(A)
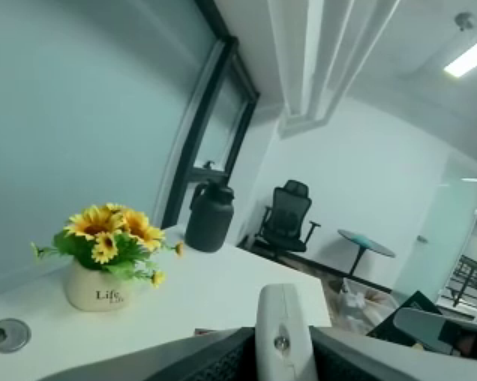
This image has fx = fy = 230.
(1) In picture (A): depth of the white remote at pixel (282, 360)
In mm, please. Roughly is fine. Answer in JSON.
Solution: {"estimate_mm": 73}
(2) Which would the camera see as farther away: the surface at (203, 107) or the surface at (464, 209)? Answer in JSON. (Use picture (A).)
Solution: {"estimate": "surface at (464, 209)"}
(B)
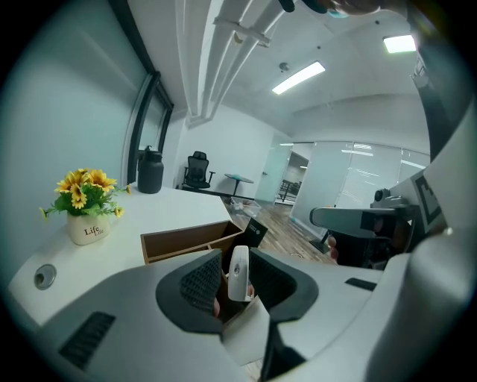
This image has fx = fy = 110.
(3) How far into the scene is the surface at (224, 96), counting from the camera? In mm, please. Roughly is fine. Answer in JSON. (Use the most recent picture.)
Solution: {"estimate_mm": 2528}
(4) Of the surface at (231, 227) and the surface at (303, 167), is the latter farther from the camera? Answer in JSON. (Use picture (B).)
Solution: {"estimate": true}
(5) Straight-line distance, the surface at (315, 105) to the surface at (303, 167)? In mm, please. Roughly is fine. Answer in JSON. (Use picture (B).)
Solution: {"estimate_mm": 2192}
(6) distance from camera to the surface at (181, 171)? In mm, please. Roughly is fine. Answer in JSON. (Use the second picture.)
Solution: {"estimate_mm": 2721}
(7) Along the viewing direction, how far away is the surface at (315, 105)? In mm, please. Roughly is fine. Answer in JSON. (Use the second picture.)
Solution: {"estimate_mm": 2357}
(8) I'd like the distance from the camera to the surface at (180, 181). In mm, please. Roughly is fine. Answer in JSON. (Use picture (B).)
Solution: {"estimate_mm": 2770}
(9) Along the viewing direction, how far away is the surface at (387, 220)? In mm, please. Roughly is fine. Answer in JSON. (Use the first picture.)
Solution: {"estimate_mm": 2746}
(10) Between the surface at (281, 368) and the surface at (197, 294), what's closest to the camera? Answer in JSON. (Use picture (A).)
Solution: {"estimate": "surface at (281, 368)"}
